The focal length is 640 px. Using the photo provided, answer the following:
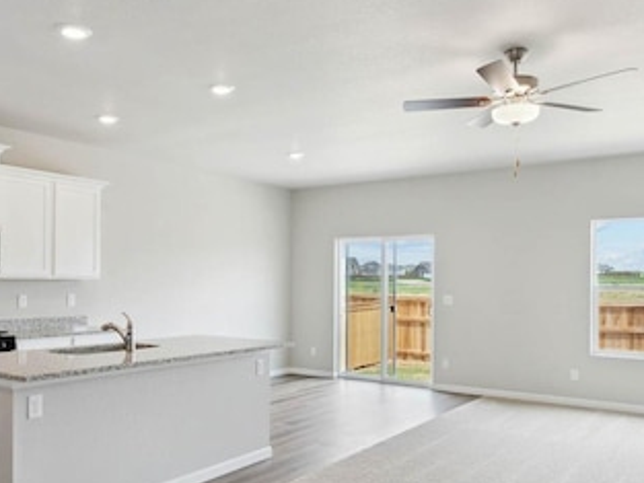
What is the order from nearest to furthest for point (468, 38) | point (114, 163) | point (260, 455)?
point (468, 38) < point (260, 455) < point (114, 163)

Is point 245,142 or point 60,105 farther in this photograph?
point 245,142

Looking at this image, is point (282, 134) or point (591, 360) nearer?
point (282, 134)

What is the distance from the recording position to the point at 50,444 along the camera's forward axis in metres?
3.19

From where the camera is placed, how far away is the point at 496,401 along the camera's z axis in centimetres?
710

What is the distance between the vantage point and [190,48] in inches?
149

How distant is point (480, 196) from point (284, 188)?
2.75m

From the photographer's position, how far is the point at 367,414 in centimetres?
636

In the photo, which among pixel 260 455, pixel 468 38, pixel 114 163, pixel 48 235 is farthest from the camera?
pixel 114 163

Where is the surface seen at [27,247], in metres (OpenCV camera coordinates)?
(-2.56, 0.06, 5.44)

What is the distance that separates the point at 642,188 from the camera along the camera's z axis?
678 cm

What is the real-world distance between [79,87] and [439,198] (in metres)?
4.79

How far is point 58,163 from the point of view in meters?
6.13

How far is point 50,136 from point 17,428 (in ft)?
12.2

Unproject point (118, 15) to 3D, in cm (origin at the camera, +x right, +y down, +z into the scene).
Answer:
(-105, -115, 334)

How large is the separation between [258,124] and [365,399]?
3387mm

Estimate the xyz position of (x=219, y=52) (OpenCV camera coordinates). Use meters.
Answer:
(-0.62, -1.11, 3.86)

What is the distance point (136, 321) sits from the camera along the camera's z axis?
6.78 meters

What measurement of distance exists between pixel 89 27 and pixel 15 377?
189cm

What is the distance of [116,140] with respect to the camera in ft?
20.4

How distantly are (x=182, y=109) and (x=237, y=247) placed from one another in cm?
335

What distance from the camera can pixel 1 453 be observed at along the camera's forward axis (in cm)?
308
